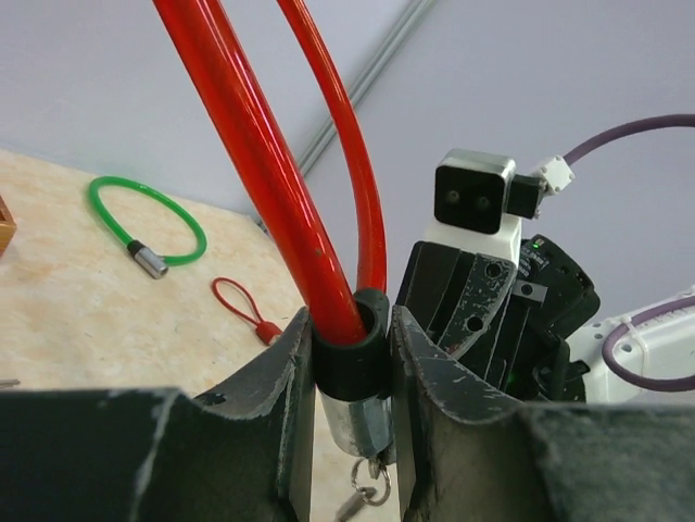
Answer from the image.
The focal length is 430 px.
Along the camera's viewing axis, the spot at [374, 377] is 0.124 m out.
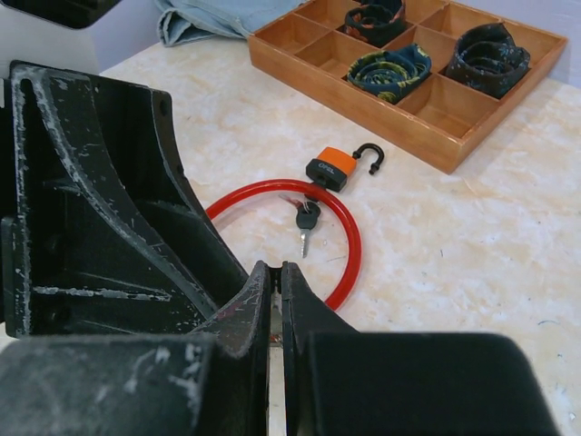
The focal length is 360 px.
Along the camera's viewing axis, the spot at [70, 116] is 0.114 m out.
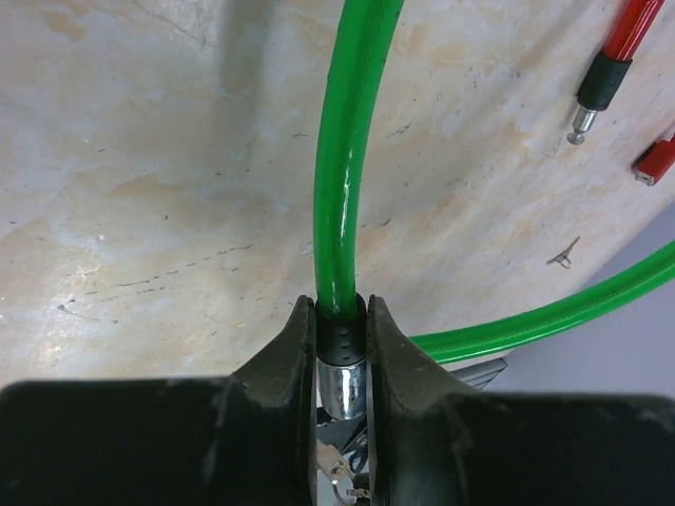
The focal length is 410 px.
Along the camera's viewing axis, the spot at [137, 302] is 0.154 m out.
